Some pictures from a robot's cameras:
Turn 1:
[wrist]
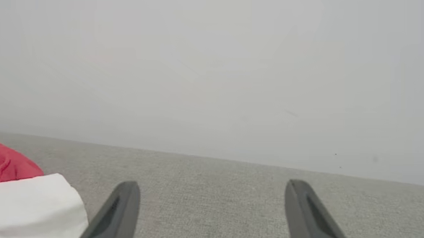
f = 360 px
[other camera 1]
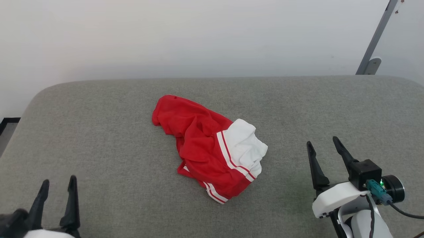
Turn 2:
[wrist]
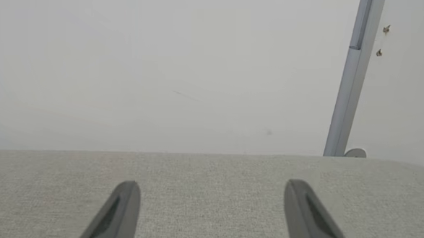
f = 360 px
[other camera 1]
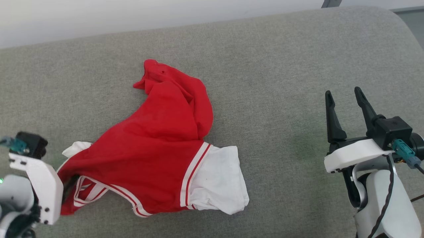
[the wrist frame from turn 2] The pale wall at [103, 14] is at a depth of 49 centimetres.
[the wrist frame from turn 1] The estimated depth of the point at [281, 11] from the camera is 53 centimetres.
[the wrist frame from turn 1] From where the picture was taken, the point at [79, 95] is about 62 centimetres away.
